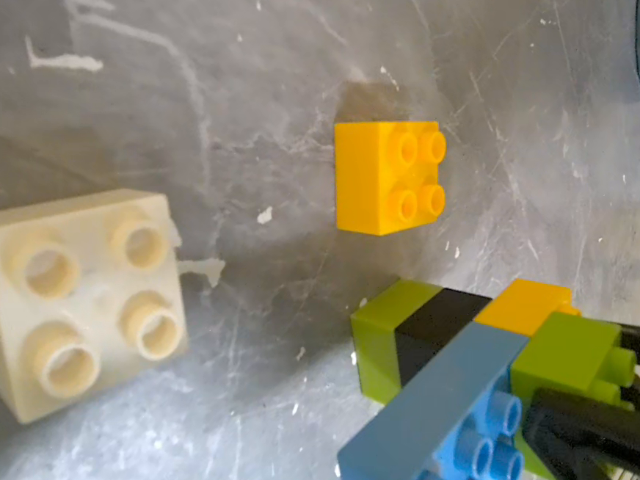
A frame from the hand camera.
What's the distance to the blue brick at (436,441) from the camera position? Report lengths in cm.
Roughly 11.7 cm.
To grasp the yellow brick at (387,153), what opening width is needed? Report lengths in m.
Approximately 0.034 m.
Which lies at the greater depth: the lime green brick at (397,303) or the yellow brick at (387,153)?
Looks like the lime green brick.
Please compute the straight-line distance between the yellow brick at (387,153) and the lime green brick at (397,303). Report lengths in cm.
The distance is about 5.4 cm.
